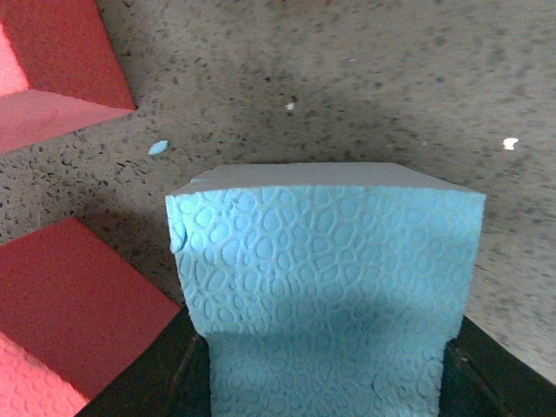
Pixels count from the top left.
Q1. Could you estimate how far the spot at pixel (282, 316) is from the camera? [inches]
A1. 2.8 inches

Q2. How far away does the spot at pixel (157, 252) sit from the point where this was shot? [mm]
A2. 135 millimeters

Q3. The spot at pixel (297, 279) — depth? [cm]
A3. 7.0 centimeters

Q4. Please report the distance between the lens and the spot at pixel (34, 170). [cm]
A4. 12.9 centimeters

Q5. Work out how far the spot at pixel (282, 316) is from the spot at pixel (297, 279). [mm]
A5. 9 millimeters

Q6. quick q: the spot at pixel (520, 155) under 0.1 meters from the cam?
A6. no

